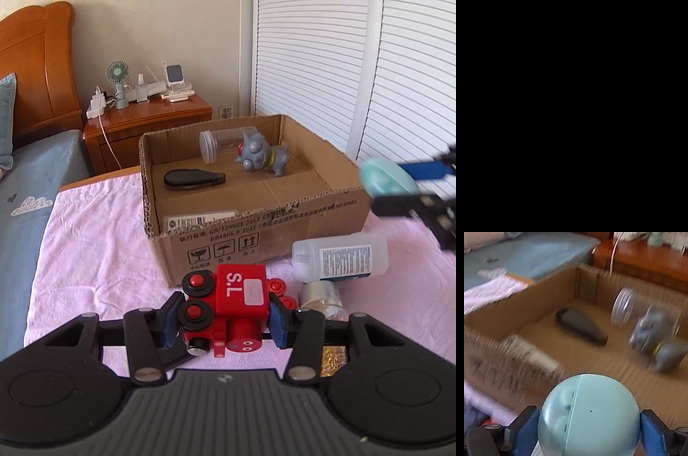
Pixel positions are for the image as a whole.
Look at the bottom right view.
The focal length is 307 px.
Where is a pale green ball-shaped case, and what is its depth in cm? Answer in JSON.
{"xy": [588, 427], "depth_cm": 11.5}
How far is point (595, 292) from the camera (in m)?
0.476
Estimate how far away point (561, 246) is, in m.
1.018
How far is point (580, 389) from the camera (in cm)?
12.3
